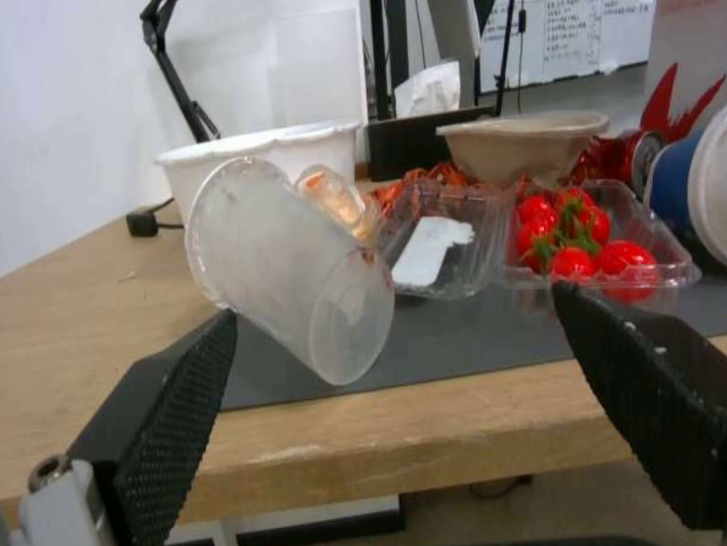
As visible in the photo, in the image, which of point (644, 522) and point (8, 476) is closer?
point (8, 476)

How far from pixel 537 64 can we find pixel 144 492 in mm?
2816

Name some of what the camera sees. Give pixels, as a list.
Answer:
- tipped clear cup (290, 265)

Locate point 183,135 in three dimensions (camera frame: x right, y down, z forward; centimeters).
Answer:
(-35.5, -20.3, 75.4)

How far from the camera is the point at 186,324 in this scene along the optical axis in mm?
299

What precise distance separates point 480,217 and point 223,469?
27.8 cm

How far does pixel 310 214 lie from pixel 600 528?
3.642ft

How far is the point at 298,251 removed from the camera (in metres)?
0.197

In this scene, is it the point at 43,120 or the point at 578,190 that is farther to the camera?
the point at 43,120

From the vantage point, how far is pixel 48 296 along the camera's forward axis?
1.315ft

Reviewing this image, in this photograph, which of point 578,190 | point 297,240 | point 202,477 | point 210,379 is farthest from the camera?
point 578,190

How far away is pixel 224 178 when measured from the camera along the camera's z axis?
0.256 m

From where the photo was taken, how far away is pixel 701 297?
22.9 cm

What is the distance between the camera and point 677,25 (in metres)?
0.432

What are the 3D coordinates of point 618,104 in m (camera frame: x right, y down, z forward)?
(1.839, -0.908, 2.742)

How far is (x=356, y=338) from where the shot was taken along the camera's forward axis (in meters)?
0.200

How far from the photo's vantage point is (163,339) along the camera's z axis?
0.286 meters

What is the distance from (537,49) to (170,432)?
2.804 m
